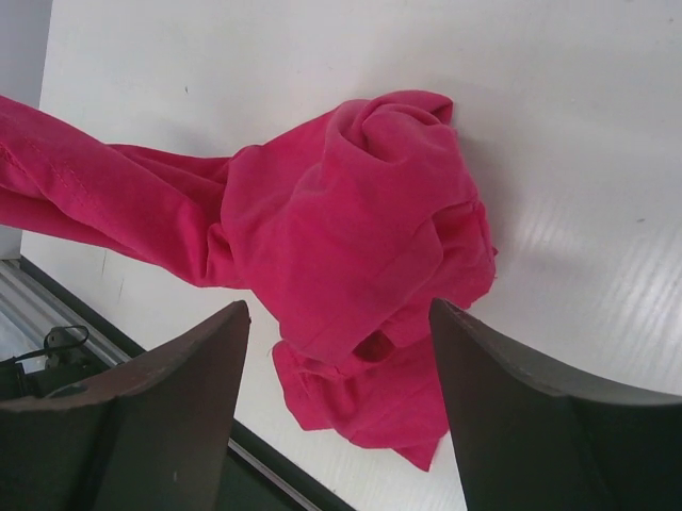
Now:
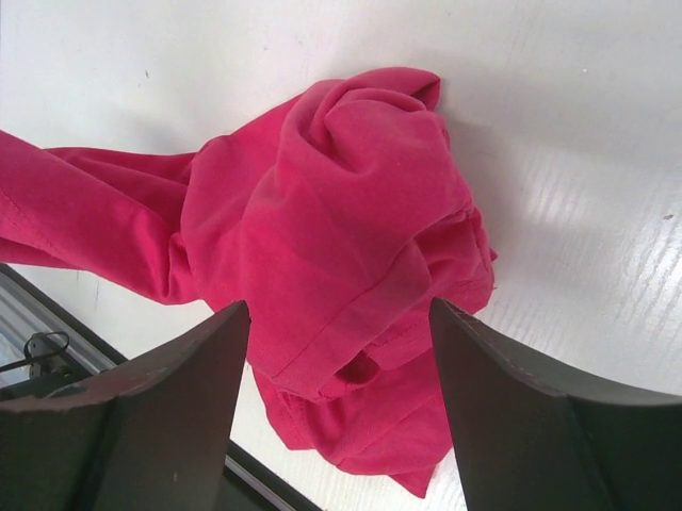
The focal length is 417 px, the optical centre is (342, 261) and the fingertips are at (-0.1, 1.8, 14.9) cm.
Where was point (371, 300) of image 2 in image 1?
[395, 275]
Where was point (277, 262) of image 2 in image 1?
[314, 244]
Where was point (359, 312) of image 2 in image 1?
[380, 288]
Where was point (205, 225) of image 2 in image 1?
[246, 215]
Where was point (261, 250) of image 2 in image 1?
[301, 234]
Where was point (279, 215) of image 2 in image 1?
[321, 203]
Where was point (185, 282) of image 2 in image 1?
[222, 266]
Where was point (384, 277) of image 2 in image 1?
[405, 248]
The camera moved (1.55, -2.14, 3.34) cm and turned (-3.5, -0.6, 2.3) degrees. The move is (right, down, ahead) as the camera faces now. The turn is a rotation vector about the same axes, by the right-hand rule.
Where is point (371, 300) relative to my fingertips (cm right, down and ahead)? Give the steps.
Same point in image 1: (395, 275)
Lens distortion: small
With the camera's turn undone = (395, 275) rotated by (3.5, 0.6, -2.3) degrees = (399, 247)
Parallax in y = 247 - 300 = -53 px
Pixels from centre = 247 - 261 = -14 px
Depth = (focal length · move down - pixels from centre · move ahead) / parallax = (417 · (-2.14) - (-14) · 3.34) / (-53) = (-892.38 - (-46.76)) / (-53) = -845.62 / (-53) = 16.0 cm
Right of the camera = (x - centre x) · depth / focal length = (371 - 342) · 16.0 / 417 = 1.1 cm
Down from the camera = (y - centre y) · depth / focal length = (300 - 261) · 16.0 / 417 = 1.5 cm
From the fingertips = (right, down, depth) - fingertips = (1.1, 1.5, 16.0) - (-0.1, 1.8, 14.9) = (1.2, -0.3, 1.1) cm
Between the fingers? maybe
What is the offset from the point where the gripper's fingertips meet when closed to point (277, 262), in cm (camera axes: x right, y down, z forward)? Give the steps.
Same point in image 1: (314, 244)
Lens distortion: small
With the camera's turn undone = (314, 244) rotated by (3.5, 0.6, -2.3) degrees = (317, 219)
Parallax in y = 219 - 262 = -43 px
Pixels from centre = 219 - 261 = -42 px
Depth = (focal length · move down - pixels from centre · move ahead) / parallax = (417 · (-2.14) - (-42) · 3.34) / (-43) = (-892.38 - (-140.28)) / (-43) = -752.1 / (-43) = 17.5 cm
Right of the camera = (x - centre x) · depth / focal length = (277 - 342) · 17.5 / 417 = -2.7 cm
Down from the camera = (y - centre y) · depth / focal length = (262 - 261) · 17.5 / 417 = 0.0 cm
From the fingertips = (right, down, depth) - fingertips = (-2.7, 0.0, 17.5) - (-0.1, 1.8, 14.9) = (-2.6, -1.8, 2.6) cm
Between the fingers? no
